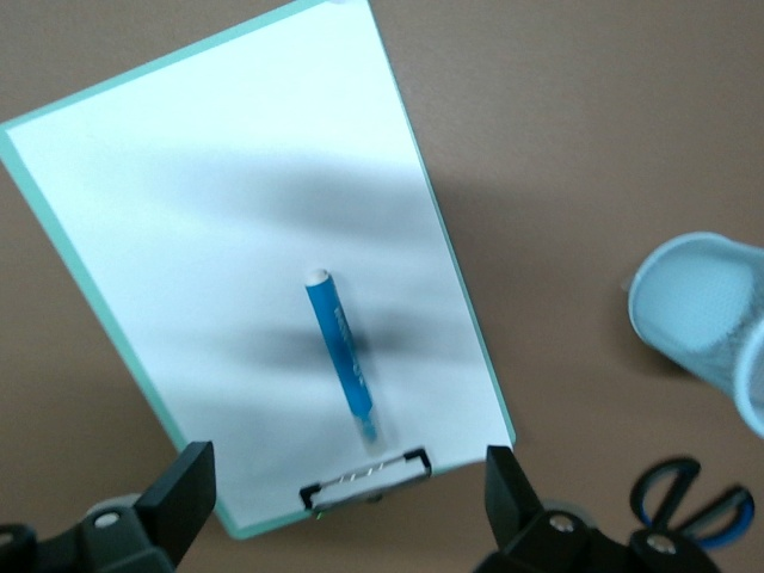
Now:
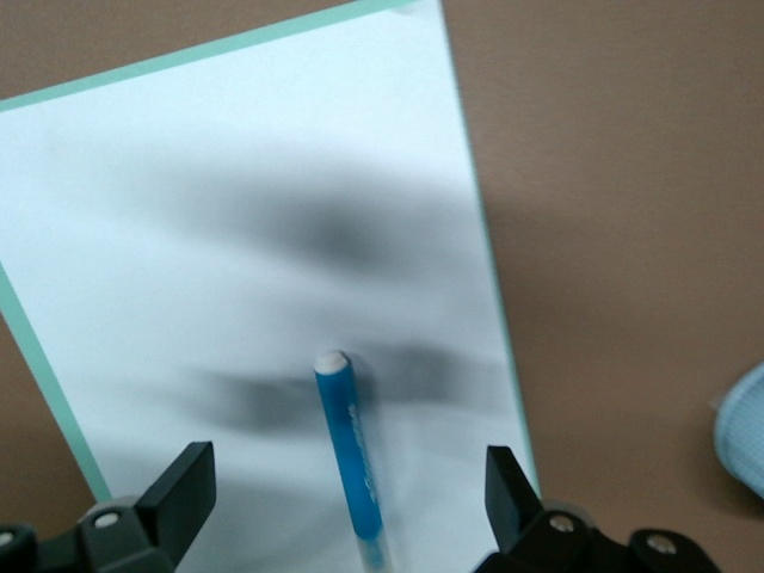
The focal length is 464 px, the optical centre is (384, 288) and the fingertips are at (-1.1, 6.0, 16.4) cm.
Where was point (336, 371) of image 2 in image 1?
[321, 282]
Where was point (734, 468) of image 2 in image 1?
[646, 335]
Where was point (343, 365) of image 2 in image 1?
[326, 278]
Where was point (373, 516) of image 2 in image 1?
[363, 395]
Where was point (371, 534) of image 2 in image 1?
[364, 411]
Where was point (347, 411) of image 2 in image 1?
[334, 314]
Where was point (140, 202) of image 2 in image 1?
[163, 190]
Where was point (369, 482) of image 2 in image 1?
[357, 369]
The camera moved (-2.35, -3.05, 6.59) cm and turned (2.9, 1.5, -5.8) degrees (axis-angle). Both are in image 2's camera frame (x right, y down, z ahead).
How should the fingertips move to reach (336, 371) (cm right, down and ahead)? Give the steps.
Match in image 1: (321, 282)
Lens distortion: small
Corrected for the turn = (321, 282) rotated by (-2.9, -1.5, 5.8) degrees = (308, 298)
Parallax in y = 298 - 371 = -73 px
Pixels from centre = 298 - 288 = 10 px
Depth = (focal length × move down - pixels from centre × move ahead) / parallax = (464 × (-3.05) - 10 × 6.59) / (-73) = (-1415.2 - 65.9) / (-73) = -1481.1 / (-73) = 20.3 cm
Right of the camera = (x - centre x) × depth / focal length = (336 - 384) × 20.3 / 464 = -2.1 cm
Down from the camera = (y - centre y) × depth / focal length = (371 - 288) × 20.3 / 464 = 3.6 cm
Offset = (right, down, depth) - fingertips = (-2.1, 3.6, 20.3) - (-1.1, 6.0, 16.4) = (-1.0, -2.4, 3.9) cm
Between the fingers? no
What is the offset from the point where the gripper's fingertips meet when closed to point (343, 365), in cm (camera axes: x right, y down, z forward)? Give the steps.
Match in image 1: (326, 278)
Lens distortion: small
Corrected for the turn = (326, 278) rotated by (-2.9, -1.5, 5.8) degrees = (314, 295)
Parallax in y = 295 - 365 = -70 px
Pixels from centre = 295 - 288 = 7 px
Depth = (focal length × move down - pixels from centre × move ahead) / parallax = (464 × (-3.05) - 7 × 6.59) / (-70) = (-1415.2 - 46.13) / (-70) = -1461.33 / (-70) = 20.9 cm
Right of the camera = (x - centre x) × depth / focal length = (343 - 384) × 20.9 / 464 = -1.8 cm
Down from the camera = (y - centre y) × depth / focal length = (365 - 288) × 20.9 / 464 = 3.5 cm
Offset = (right, down, depth) - fingertips = (-1.8, 3.5, 20.9) - (-1.1, 6.0, 16.4) = (-0.7, -2.5, 4.5) cm
Between the fingers? no
